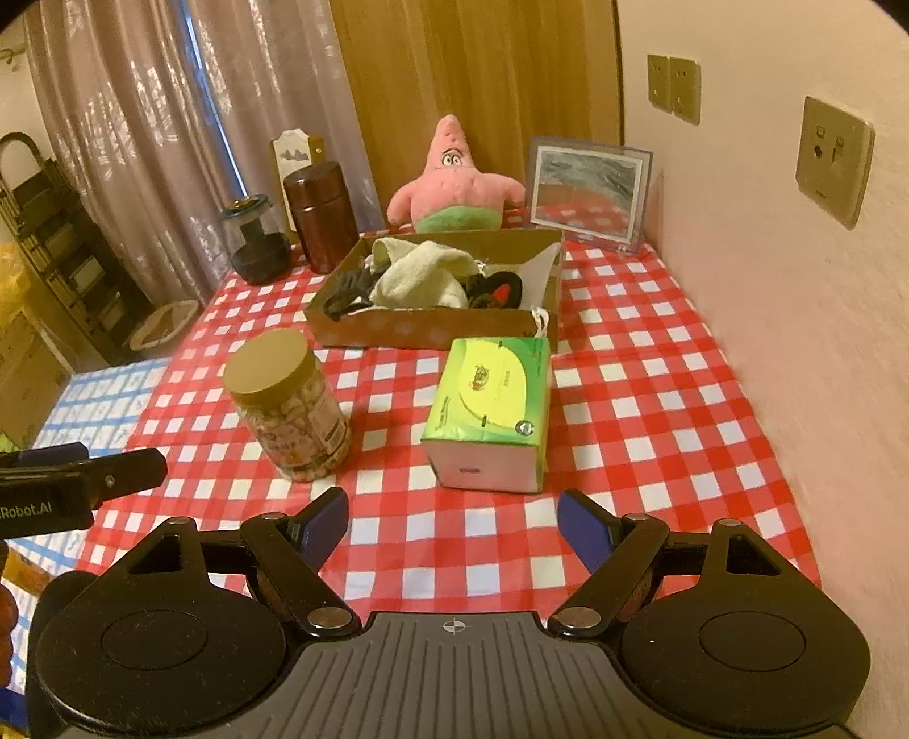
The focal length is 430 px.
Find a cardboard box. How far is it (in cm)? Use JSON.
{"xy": [484, 435], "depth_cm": 33.4}
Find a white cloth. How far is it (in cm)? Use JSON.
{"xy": [421, 278], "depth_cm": 51.2}
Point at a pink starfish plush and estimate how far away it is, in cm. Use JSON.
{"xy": [453, 196], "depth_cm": 64.6}
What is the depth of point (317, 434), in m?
0.405
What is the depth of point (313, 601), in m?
0.061
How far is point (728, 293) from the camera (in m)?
0.430
